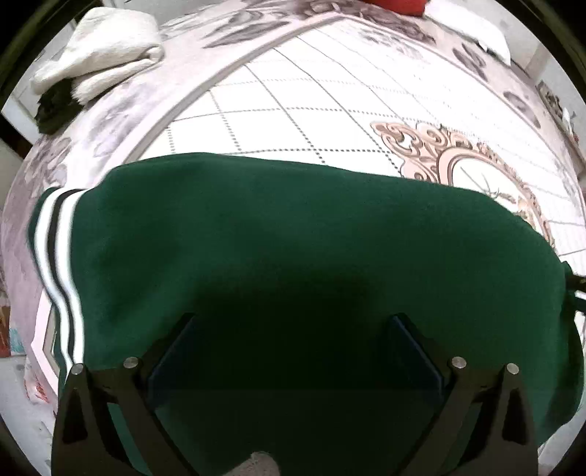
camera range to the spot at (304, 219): 0.12 meters.
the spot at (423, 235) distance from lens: 0.12 meters.
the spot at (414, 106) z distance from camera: 0.21 meters.
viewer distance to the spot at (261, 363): 0.10 meters.
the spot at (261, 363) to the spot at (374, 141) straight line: 0.21 meters.
